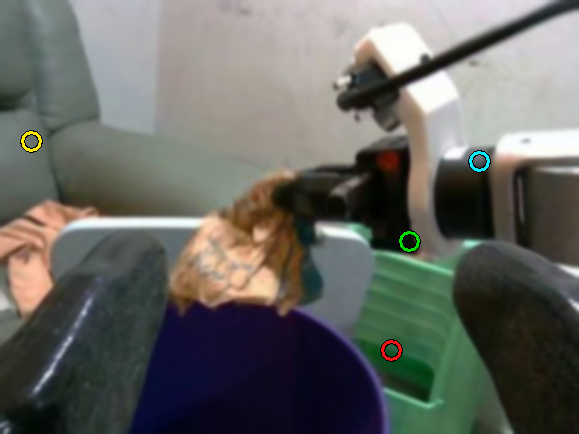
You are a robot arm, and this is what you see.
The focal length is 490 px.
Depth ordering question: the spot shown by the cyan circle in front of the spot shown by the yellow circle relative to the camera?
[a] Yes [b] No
a

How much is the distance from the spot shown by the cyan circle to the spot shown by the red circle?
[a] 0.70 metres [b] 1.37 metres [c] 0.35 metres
a

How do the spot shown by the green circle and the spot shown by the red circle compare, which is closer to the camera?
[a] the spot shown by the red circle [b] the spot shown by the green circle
b

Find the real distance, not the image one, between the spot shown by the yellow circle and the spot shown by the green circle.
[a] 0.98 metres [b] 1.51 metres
a

